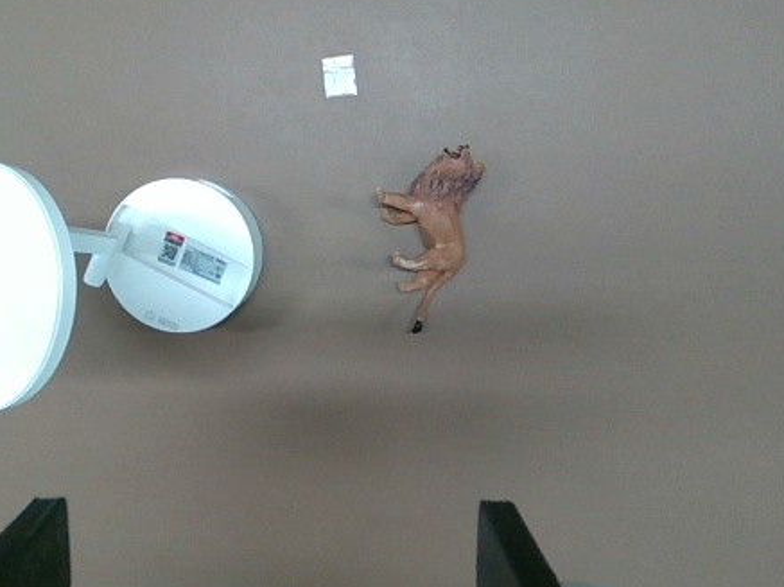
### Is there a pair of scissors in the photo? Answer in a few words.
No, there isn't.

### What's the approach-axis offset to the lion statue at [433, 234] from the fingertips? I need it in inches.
Roughly 14.2 in.

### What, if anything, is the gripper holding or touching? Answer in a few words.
Nothing; it's empty.

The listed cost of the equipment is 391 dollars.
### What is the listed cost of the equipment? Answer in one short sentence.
The equipment is listed at 391 dollars.

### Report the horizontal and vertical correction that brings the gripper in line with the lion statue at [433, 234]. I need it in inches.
3.7 in to the right and 1.8 in up.

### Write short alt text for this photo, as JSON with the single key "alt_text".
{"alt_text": "A brown toy lion lies on its side on a plain surface, near a white round device and a small pale square, with dark gripper fingers at the bottom edge."}

